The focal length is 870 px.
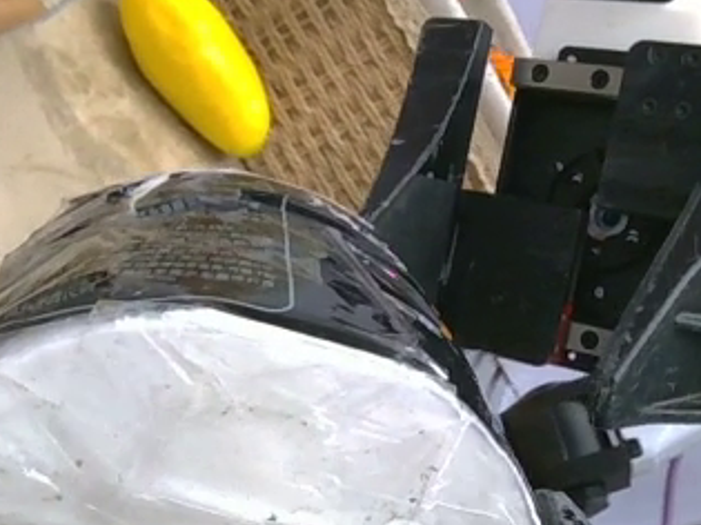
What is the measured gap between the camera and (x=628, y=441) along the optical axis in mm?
527

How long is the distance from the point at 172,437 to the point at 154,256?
0.108 ft

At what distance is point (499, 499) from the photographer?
0.382ft

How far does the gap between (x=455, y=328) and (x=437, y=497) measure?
16.3 centimetres

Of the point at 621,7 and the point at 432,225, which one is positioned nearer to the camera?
the point at 432,225

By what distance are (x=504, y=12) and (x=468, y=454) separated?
69.8cm

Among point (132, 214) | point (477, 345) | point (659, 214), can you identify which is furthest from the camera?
point (477, 345)

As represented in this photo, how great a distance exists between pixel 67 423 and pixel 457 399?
49 mm

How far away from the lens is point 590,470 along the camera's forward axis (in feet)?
1.722

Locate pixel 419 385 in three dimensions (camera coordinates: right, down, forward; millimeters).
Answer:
(9, 16, 114)

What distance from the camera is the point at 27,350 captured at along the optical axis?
111 millimetres

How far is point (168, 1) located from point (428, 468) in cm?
46.8

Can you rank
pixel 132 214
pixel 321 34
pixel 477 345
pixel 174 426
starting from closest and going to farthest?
pixel 174 426
pixel 132 214
pixel 477 345
pixel 321 34

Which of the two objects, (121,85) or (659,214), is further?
(121,85)

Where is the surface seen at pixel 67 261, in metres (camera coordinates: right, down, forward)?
(-0.043, 0.000, 0.141)

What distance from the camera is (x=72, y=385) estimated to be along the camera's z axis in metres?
0.111

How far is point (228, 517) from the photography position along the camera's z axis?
0.358ft

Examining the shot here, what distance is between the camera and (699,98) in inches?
9.38

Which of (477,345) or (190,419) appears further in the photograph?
(477,345)

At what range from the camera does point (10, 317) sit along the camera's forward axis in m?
0.122

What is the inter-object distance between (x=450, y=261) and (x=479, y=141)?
0.295 metres

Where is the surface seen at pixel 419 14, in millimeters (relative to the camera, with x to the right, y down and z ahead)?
(44, -151, 549)

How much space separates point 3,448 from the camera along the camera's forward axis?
0.110 meters
